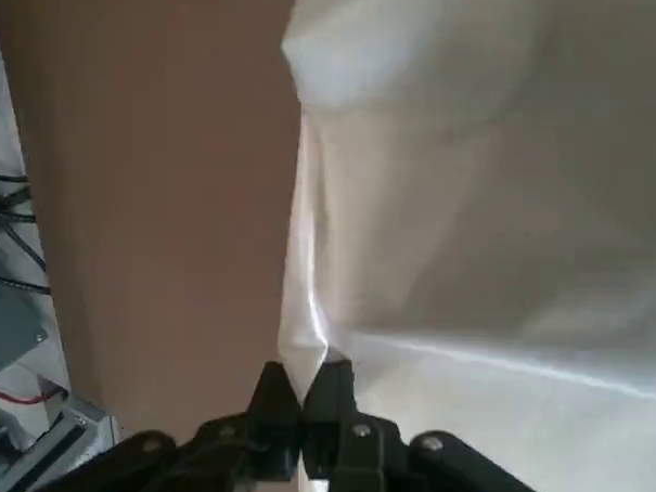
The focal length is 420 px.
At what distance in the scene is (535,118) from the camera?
129mm

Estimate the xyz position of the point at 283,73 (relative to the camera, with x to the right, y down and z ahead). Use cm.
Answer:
(-1.5, -6.0, 14.7)

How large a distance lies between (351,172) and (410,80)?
0.04 m

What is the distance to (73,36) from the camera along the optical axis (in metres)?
0.17

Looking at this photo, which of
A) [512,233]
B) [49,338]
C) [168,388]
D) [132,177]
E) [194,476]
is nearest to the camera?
[194,476]

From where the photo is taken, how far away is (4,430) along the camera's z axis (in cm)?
45.4

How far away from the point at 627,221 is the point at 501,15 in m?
0.08

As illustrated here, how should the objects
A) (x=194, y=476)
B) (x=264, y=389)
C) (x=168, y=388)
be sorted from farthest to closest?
(x=168, y=388), (x=264, y=389), (x=194, y=476)

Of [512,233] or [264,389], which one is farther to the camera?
[512,233]

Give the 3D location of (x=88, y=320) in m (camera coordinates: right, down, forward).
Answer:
(-0.161, 0.050, 0.282)

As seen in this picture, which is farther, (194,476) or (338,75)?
(338,75)

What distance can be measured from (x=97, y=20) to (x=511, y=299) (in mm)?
194

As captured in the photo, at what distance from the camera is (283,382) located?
0.13 m

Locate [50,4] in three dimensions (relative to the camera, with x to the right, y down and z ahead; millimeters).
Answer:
(-112, -98, 172)

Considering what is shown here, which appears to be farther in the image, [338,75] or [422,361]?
[422,361]

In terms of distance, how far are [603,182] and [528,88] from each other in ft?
0.13

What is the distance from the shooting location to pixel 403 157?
0.472 feet

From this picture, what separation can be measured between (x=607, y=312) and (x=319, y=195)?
4.42 inches

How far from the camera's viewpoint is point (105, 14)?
164 millimetres

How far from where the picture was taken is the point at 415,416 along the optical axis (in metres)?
0.18

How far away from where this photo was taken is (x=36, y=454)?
0.34 meters

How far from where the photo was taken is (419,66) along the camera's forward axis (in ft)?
0.42

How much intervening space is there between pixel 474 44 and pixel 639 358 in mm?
125
